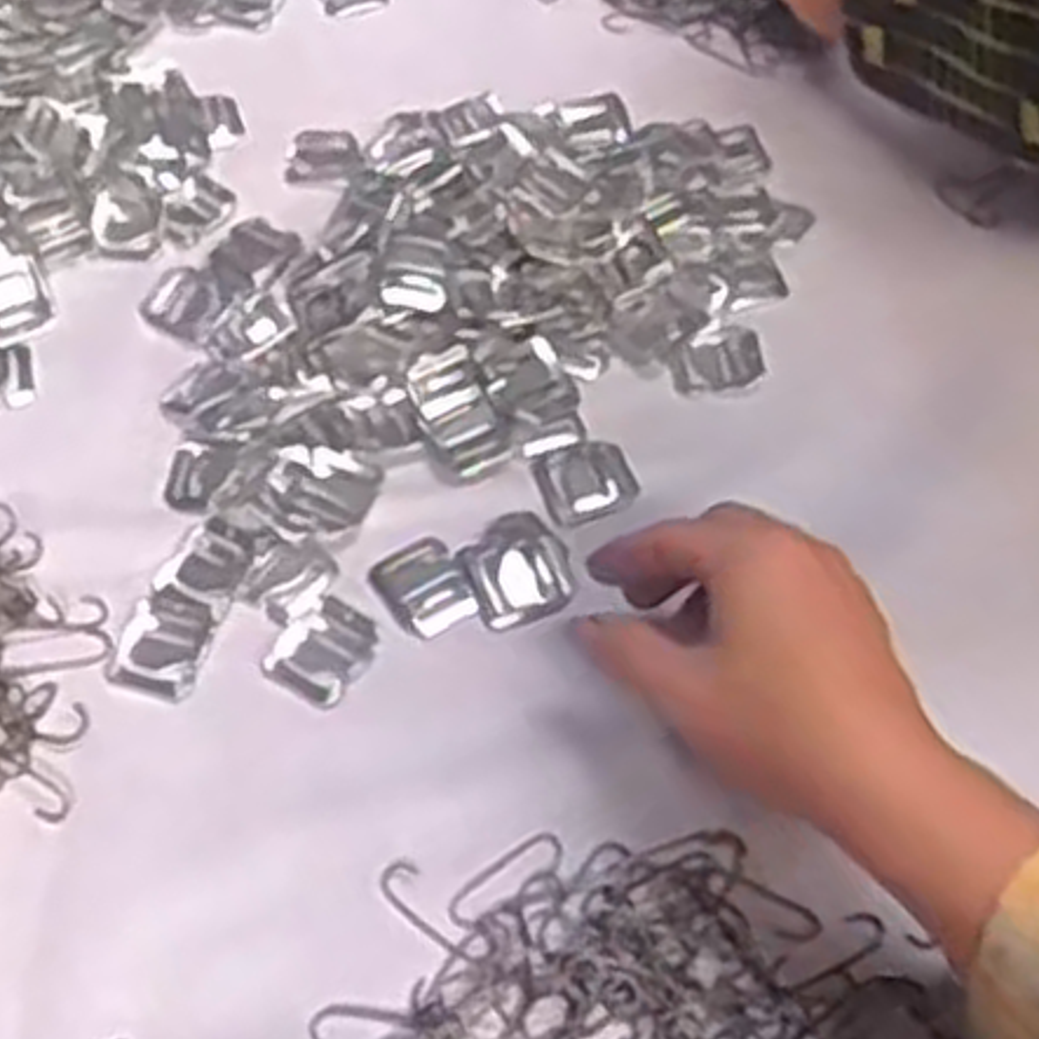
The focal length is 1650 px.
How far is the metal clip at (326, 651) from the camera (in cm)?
57.3
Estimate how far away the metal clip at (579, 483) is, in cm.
62.1
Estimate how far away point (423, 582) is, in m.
0.590
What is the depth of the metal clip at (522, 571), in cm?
59.4
